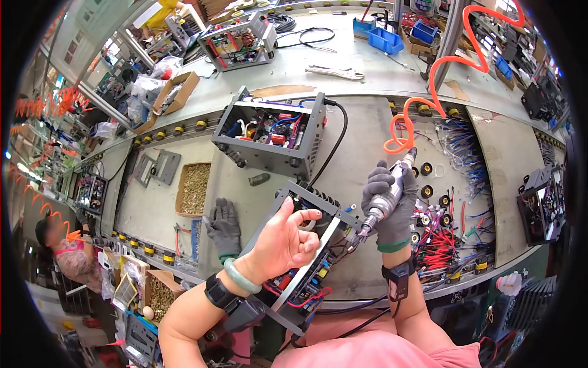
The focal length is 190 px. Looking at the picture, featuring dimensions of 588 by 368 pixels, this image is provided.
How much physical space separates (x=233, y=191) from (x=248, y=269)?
1.086ft

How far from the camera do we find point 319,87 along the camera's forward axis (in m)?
0.595

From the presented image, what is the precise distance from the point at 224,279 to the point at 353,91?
636mm

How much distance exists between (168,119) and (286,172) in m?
0.709

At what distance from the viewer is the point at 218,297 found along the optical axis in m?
0.214

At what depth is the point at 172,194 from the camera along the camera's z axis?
2.261ft

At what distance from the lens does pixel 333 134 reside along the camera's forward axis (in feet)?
1.758

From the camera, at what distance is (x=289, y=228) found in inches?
11.29

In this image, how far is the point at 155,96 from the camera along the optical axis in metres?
0.743

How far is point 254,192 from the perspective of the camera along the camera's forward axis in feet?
1.724

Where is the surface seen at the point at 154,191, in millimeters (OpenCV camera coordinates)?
(-663, 59, 728)

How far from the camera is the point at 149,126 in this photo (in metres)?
0.787

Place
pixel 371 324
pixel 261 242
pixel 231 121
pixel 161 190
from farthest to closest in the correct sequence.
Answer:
pixel 161 190, pixel 231 121, pixel 371 324, pixel 261 242

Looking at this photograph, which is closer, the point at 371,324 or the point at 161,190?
the point at 371,324

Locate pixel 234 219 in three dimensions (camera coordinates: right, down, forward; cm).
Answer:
(-15.7, 11.2, 49.7)

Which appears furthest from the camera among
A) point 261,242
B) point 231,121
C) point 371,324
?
point 231,121

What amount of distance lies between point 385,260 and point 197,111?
82.9cm

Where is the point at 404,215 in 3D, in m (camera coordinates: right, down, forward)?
(0.185, 0.059, 0.264)

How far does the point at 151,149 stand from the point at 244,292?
985 mm

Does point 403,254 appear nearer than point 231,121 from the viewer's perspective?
Yes

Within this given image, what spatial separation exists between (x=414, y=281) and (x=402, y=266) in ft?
0.227

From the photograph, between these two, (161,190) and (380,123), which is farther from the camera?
(161,190)

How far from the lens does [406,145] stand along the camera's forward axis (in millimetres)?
362
